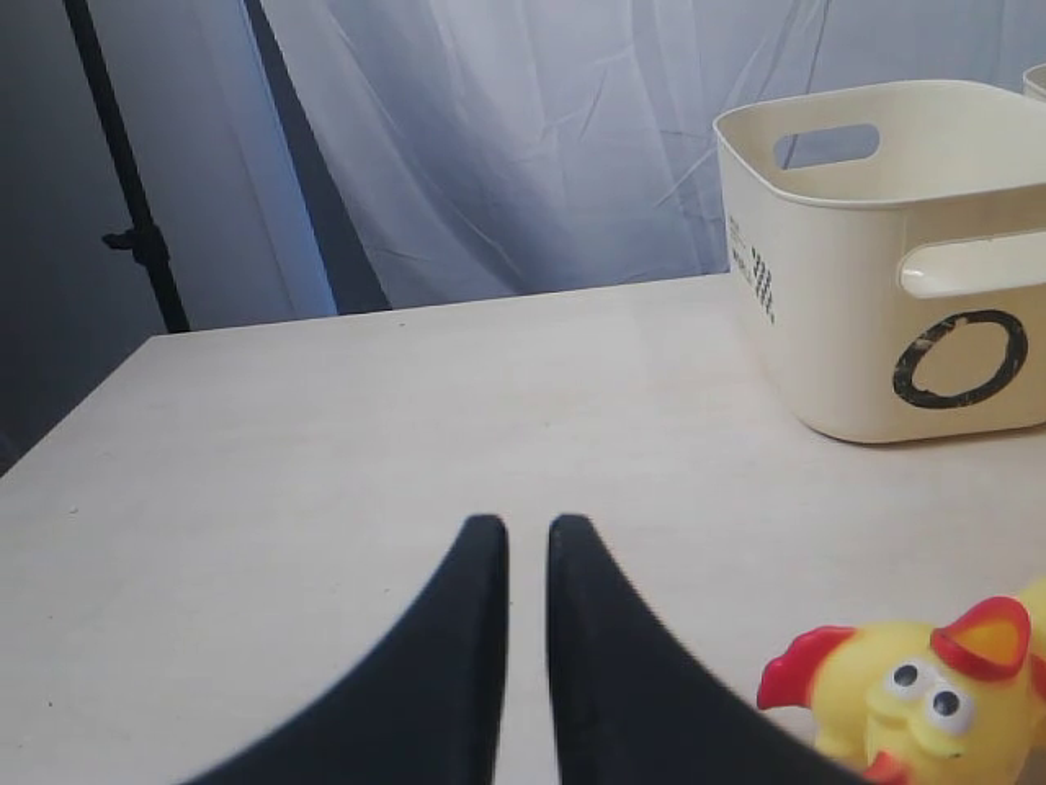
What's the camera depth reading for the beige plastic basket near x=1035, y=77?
~536 mm
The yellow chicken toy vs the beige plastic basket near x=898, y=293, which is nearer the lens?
the yellow chicken toy
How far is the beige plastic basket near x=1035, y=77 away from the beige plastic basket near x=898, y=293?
~265 mm
